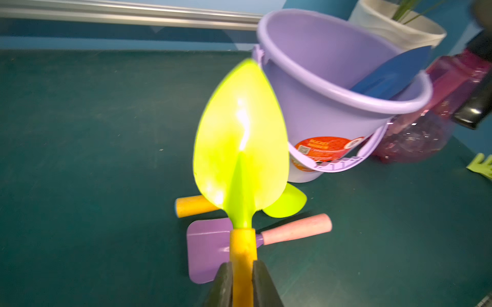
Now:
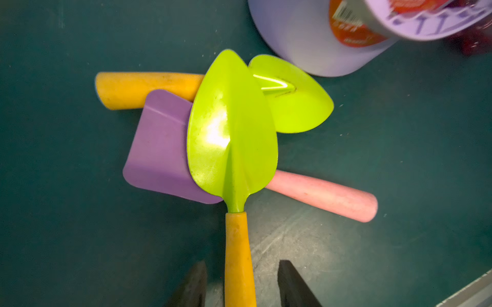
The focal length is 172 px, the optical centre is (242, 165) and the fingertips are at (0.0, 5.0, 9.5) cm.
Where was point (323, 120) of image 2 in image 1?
[301, 207]
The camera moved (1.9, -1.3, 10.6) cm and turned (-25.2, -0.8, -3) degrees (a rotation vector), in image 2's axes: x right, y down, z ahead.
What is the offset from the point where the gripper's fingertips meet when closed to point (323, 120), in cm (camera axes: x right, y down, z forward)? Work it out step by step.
Match in image 1: (301, 207)
Lens distortion: small
Corrected for the turn = (301, 207) rotated by (25.2, 0.8, 3) degrees = (303, 133)
Parallax in x = 303 - 323 = -20 px
Pixels from centre = 303 - 242 = 61 px
Depth = (focal length * move right - pixels from centre * move ahead) / parallax = (172 * 1.9 - 61 * 10.6) / (-20) = (326.8 - 646.6) / (-20) = -319.8 / (-20) = 16.0 cm
Right of the camera: about 7.5 cm
Down from the camera: about -4.0 cm
From the fingertips = (right, down, depth) - fingertips = (7.5, -4.0, 16.0) - (0.0, 5.0, 9.5) = (7.5, -9.0, 6.5) cm
Between the fingers? no
